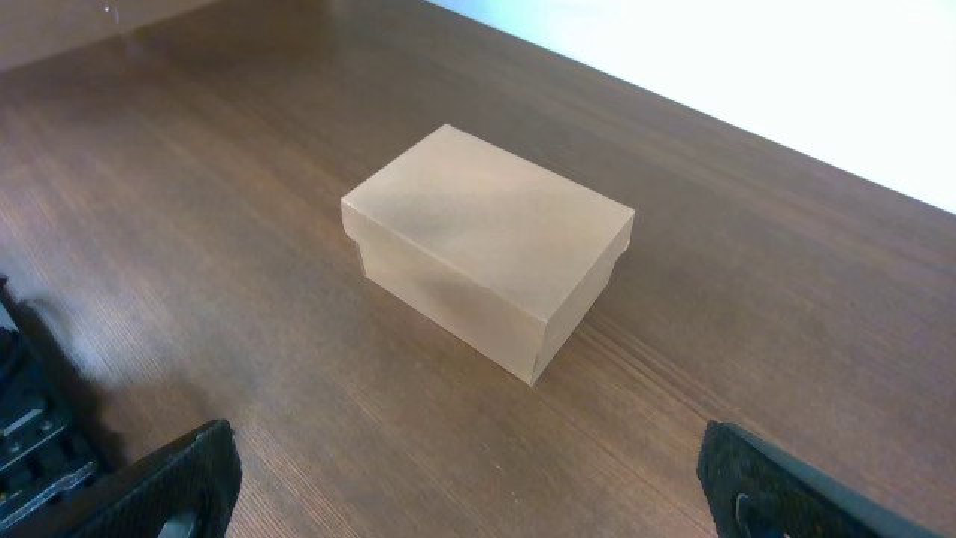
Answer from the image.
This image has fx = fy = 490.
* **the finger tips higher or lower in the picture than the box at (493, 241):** Lower.
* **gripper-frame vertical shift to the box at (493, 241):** Down by 0.063 m.
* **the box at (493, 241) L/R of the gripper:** Right.
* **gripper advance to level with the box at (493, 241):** 0.268 m.
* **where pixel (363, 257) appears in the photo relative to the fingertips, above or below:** Above.
